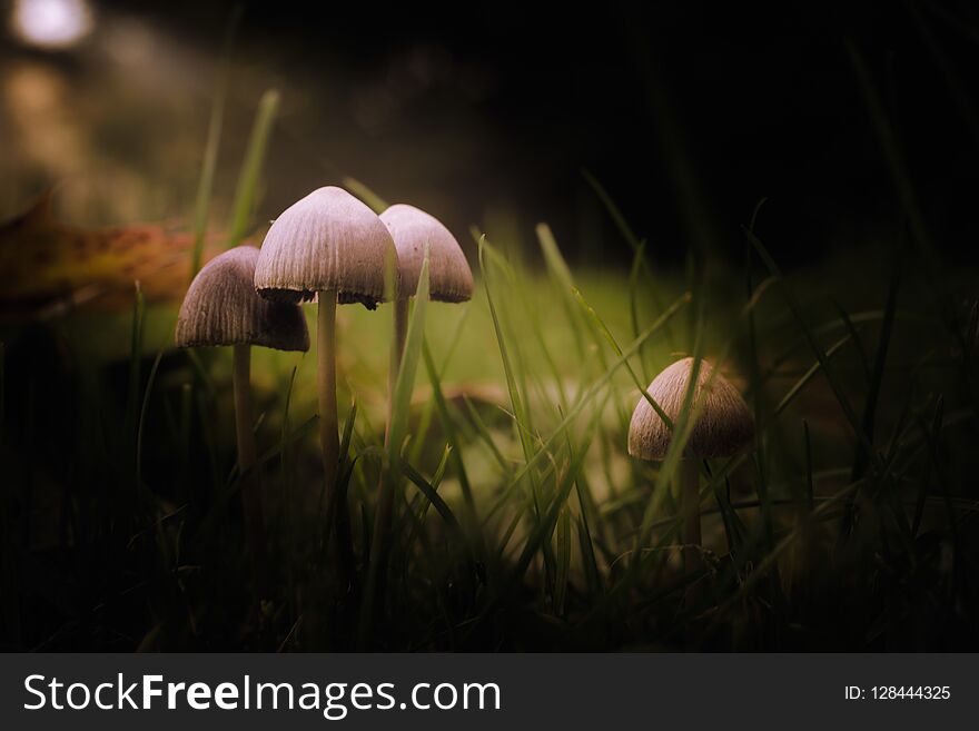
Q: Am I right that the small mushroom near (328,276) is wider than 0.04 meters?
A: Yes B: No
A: B
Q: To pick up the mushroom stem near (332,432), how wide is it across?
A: 0.003 meters.
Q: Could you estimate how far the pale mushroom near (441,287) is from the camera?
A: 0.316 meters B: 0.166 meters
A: B
